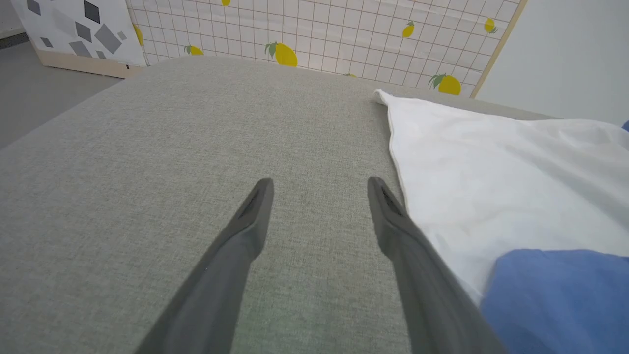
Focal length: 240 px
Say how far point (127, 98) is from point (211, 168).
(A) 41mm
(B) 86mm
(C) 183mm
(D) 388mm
(C) 183mm
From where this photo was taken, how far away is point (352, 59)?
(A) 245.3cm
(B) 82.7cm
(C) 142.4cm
(B) 82.7cm
